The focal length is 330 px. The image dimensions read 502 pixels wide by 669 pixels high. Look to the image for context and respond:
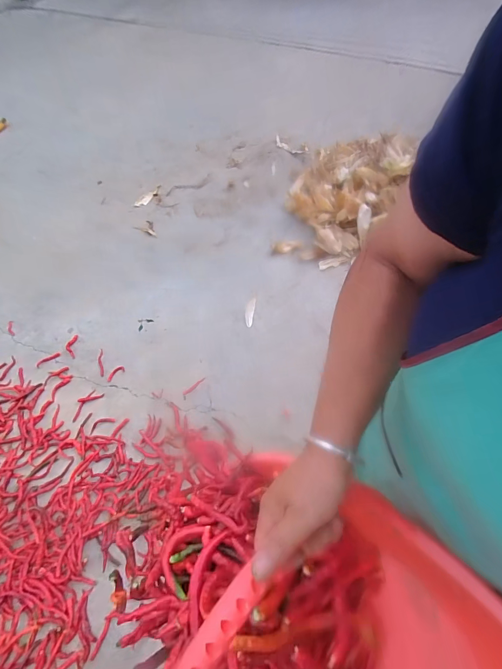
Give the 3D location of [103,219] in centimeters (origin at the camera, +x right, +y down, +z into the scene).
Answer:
(-89.6, -70.5, 198.2)

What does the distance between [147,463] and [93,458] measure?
20.1cm

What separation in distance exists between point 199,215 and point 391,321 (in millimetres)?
1655

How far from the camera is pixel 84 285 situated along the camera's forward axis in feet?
5.736

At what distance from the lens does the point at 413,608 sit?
0.471m

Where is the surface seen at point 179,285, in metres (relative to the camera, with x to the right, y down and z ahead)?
(-0.363, -0.259, 1.687)

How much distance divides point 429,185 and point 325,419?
0.212m

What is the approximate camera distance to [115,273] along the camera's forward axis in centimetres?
177.4

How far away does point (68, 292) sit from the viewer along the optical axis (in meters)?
1.722

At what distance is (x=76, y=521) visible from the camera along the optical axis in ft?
3.687

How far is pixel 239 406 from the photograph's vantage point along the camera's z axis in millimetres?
1300

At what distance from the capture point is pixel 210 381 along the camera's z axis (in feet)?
4.474

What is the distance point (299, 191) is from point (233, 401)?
1.152m

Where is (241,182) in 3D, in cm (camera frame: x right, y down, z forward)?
(-5.0, -85.8, 181.3)

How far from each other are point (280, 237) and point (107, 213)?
1.105m

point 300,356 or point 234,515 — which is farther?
point 300,356

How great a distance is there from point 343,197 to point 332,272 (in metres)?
0.378

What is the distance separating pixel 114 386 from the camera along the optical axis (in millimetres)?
1383

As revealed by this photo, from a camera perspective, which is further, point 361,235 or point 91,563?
point 361,235

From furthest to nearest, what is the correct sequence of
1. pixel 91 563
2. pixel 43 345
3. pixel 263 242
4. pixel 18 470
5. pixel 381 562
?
pixel 263 242
pixel 43 345
pixel 18 470
pixel 91 563
pixel 381 562

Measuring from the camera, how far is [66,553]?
108.1cm

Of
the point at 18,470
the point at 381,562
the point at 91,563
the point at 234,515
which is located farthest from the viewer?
the point at 18,470

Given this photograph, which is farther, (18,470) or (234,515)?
(18,470)
